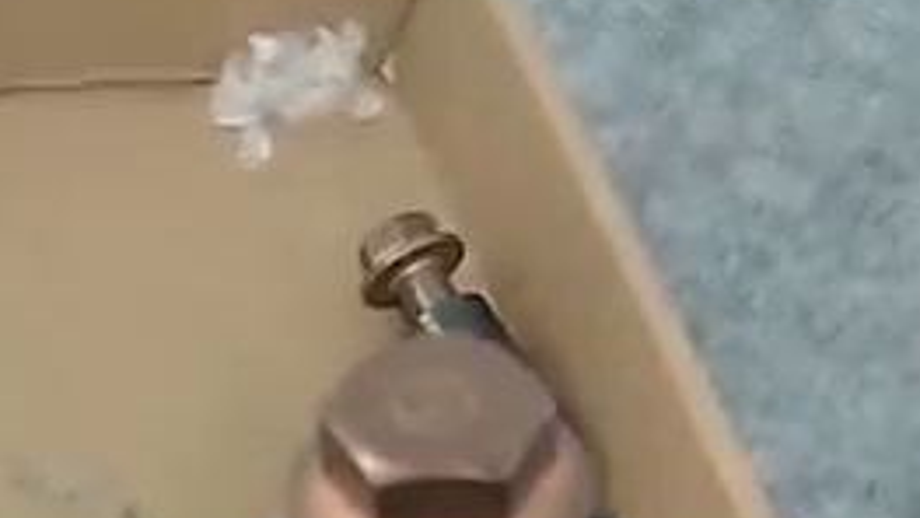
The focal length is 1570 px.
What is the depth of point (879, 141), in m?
0.368
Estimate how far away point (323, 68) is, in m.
0.304
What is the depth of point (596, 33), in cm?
35.8
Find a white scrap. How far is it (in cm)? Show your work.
Pixel: (292, 75)
Opposite edges: (213, 118), (364, 52)
Apparent size = sqrt((364 - 213)^2 + (118 - 52)^2) = 165 px
Physical size ≈ 3.2 cm
Distance from the camera = focal length * physical size / apparent size = 1570 * 3.2 / 165 = 30.4 cm
